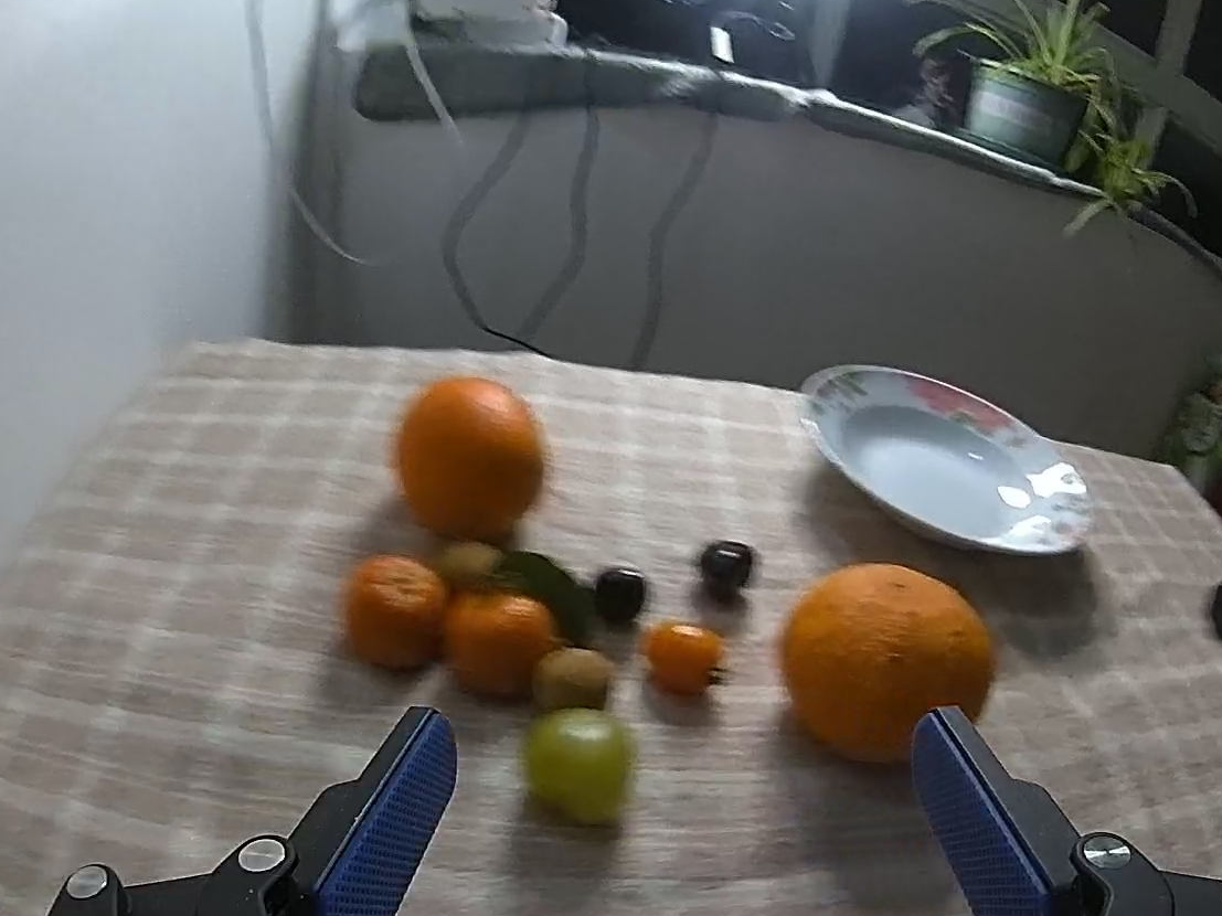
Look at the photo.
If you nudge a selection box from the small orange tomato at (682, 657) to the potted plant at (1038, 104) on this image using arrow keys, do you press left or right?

Right.

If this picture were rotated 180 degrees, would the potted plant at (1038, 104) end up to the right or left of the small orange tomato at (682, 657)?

Left.

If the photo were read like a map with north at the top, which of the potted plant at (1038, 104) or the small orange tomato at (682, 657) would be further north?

The potted plant.

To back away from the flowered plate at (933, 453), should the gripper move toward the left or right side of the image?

Left.

